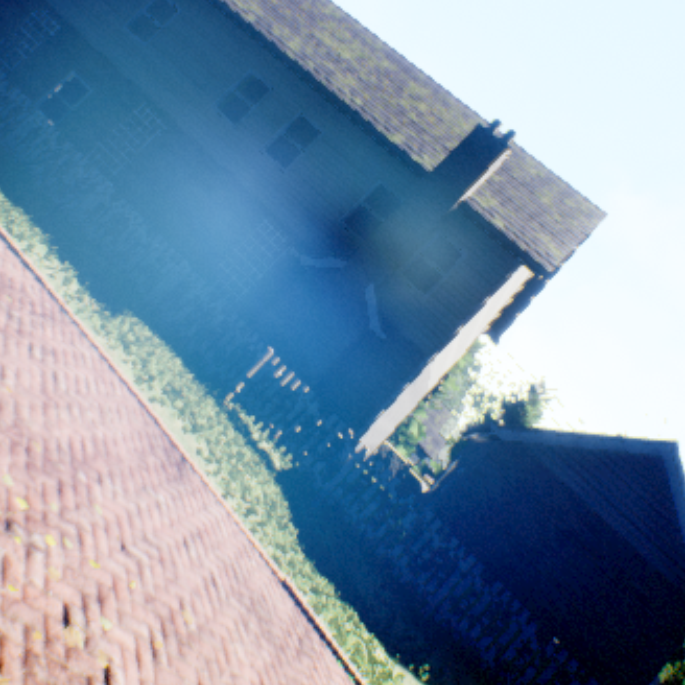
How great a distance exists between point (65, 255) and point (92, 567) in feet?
25.8

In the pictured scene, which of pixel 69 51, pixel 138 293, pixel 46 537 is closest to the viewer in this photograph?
pixel 46 537

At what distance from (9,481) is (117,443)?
2356mm

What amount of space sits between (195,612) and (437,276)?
12056 mm

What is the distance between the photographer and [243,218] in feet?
56.4

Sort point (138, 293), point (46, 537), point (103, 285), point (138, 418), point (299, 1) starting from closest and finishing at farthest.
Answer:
point (46, 537) < point (138, 418) < point (103, 285) < point (138, 293) < point (299, 1)

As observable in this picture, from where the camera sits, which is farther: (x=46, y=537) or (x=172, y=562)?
(x=172, y=562)

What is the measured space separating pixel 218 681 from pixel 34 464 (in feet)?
7.23

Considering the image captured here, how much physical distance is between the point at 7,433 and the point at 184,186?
13.1 metres

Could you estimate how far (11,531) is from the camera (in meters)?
4.62

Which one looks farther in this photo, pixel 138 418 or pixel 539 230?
pixel 539 230

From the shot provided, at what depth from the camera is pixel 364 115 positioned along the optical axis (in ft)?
56.0

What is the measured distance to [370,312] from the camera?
15.8 metres

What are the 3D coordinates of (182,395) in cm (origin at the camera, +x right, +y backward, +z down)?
(-253, -1083, 74)

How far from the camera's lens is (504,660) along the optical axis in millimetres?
12416

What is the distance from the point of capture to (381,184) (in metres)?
17.3

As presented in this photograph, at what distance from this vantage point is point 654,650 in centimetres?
1492

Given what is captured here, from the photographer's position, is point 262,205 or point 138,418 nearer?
point 138,418

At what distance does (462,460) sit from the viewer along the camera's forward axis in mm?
20968

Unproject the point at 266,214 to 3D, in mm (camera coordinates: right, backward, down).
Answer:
(-2006, -17148, -3455)

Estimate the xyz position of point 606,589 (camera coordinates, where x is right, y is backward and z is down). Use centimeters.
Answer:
(557, -1515, 504)

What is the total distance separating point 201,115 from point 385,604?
42.3 feet

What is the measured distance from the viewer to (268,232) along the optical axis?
17075 millimetres
